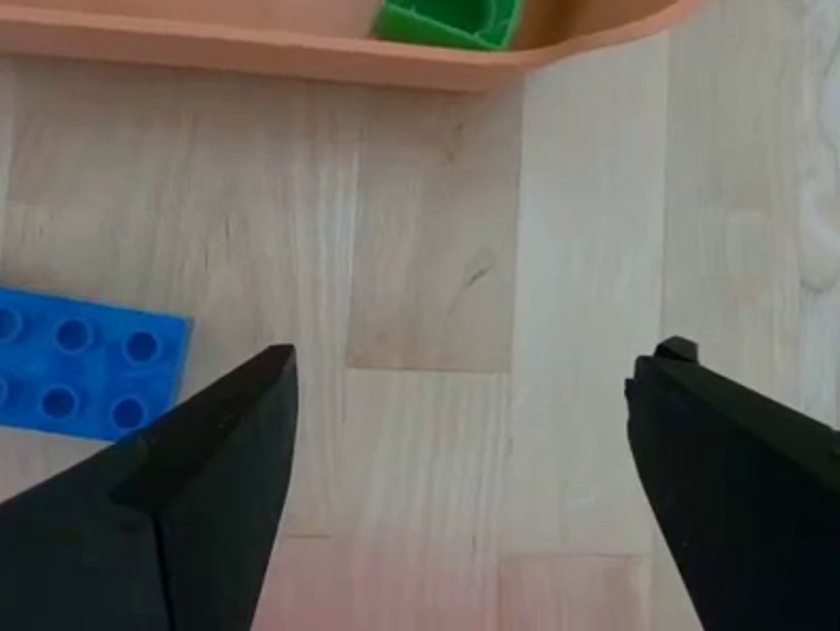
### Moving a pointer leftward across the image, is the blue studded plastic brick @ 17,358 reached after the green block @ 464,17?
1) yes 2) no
1)

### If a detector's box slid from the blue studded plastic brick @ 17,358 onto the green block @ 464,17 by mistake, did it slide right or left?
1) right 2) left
1)

